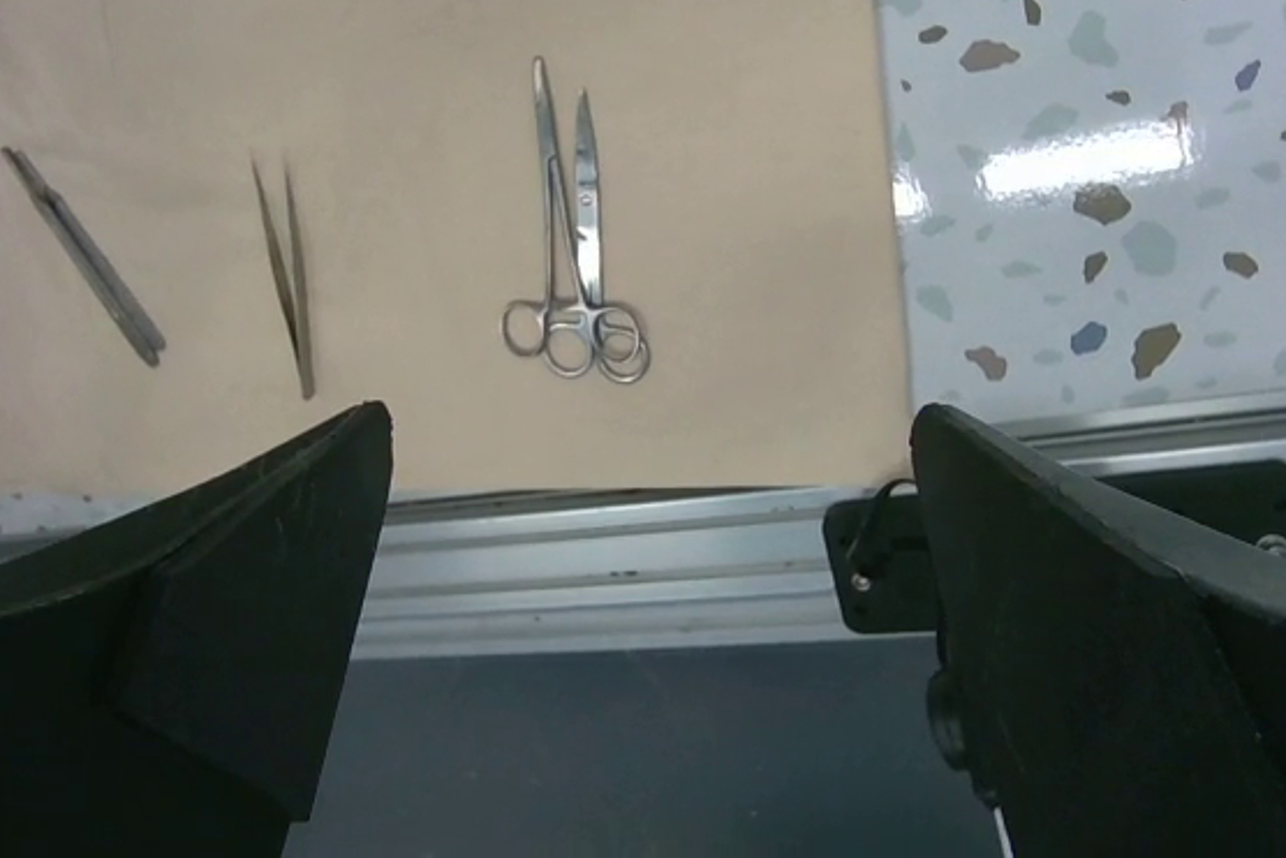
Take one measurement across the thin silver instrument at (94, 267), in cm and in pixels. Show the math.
Actual size ≈ 13.2 cm
Edge pixels: (10, 149), (159, 358)
Size in pixels = √((159 - 10)² + (358 - 149)²) = 257 px
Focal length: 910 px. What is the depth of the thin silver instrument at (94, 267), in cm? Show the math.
Depth = focal length × actual size / size in pixels = 910 × 13.2 / 257 = 46.7 cm
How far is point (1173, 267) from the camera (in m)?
0.355
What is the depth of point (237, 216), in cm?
45.3
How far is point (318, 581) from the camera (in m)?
0.117
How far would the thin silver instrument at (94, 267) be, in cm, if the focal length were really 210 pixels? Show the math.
Depth = focal length × actual size / size in pixels = 210 × 13.2 / 257 = 10.8 cm
